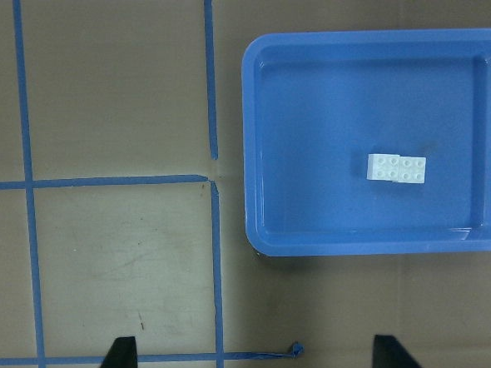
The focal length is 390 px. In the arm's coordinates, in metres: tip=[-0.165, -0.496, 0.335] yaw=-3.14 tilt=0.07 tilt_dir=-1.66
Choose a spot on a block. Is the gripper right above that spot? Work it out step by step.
Block: pixel (383, 166)
Spot straight below the gripper: (237, 233)
Error right in the image ≈ 0.182 m
Error up in the image ≈ 0.085 m
Image right, in the arm's axes = (cos(yaw), sin(yaw)) = (cos(-3.14), sin(-3.14)) = (-1.000, -0.002)
Image up, in the arm's axes = (-sin(yaw), cos(yaw)) = (0.002, -1.000)
Move = error right × image right + error up × image up = 0.182 × (-1.000, -0.002) + 0.085 × (0.002, -1.000) = (-0.182, -0.085) m
Goal = tip + move = (-0.165, -0.496) + (-0.182, -0.085) = (-0.347, -0.581) m
Length of the move = √((-0.182)² + (-0.085)²) = 0.201 m
Lined up (within 0.02 m)? 0.201 ≥ 0.02, so no
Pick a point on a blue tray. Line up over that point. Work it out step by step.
Blue tray: pixel (333, 99)
Spot straight below the gripper: (237, 233)
Error right in the image ≈ 0.125 m
Error up in the image ≈ 0.171 m
Image right, in the arm's axes = (cos(yaw), sin(yaw)) = (cos(-3.14), sin(-3.14)) = (-1.000, -0.002)
Image up, in the arm's axes = (-sin(yaw), cos(yaw)) = (0.002, -1.000)
Move = error right × image right + error up × image up = 0.125 × (-1.000, -0.002) + 0.171 × (0.002, -1.000) = (-0.125, -0.171) m
Goal = tip + move = (-0.165, -0.496) + (-0.125, -0.171) = (-0.290, -0.667) m
Length of the move = √((-0.125)² + (-0.171)²) = 0.212 m
Lined up before the move (within 0.02 m)? 0.212 ≥ 0.02, so no
